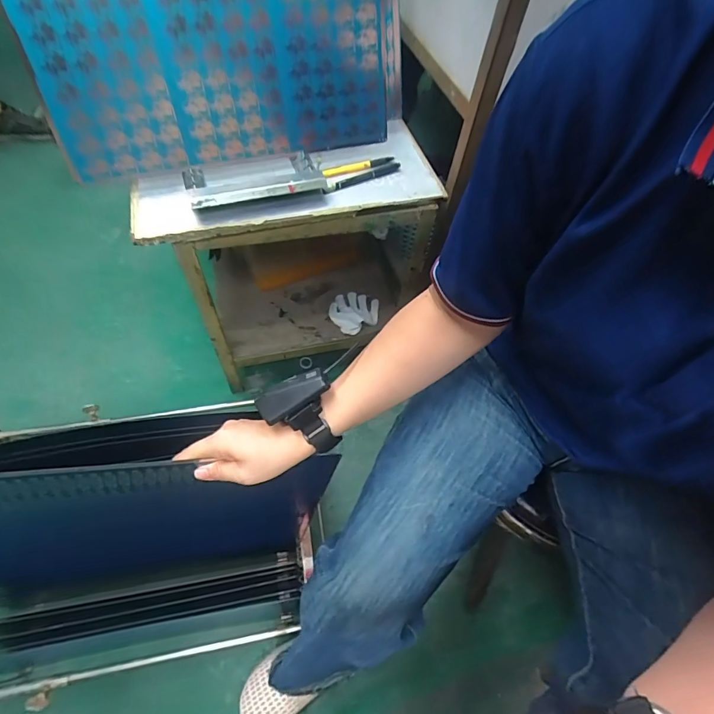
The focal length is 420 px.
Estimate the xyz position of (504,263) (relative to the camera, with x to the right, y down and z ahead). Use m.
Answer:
(0.105, -0.066, 0.300)

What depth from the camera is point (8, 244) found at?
1242mm

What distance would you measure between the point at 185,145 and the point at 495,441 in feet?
1.906

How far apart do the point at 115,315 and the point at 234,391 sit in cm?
43.3

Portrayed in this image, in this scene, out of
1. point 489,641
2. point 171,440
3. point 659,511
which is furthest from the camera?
point 489,641

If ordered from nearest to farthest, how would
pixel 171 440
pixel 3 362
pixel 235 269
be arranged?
pixel 171 440
pixel 235 269
pixel 3 362

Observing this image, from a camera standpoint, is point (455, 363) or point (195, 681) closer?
point (455, 363)

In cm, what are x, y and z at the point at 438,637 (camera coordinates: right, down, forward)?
(14.9, 51.5, 77.5)

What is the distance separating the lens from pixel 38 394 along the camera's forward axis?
3.266 feet

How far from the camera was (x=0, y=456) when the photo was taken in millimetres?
589

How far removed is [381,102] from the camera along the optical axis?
67.0 centimetres

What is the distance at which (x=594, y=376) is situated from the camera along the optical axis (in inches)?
11.75

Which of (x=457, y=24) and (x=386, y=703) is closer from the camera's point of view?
(x=457, y=24)

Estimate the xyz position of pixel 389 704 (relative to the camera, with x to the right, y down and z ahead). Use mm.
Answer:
(56, 599, 728)

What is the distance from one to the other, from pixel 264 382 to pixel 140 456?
447 mm

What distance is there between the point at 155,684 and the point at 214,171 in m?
0.856

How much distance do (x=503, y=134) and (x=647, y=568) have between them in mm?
363

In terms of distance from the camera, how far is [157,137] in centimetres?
59.0

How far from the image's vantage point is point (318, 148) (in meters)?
0.679

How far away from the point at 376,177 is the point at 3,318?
1090mm

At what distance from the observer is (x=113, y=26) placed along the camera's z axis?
0.533 meters

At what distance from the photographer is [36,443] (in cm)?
61.0
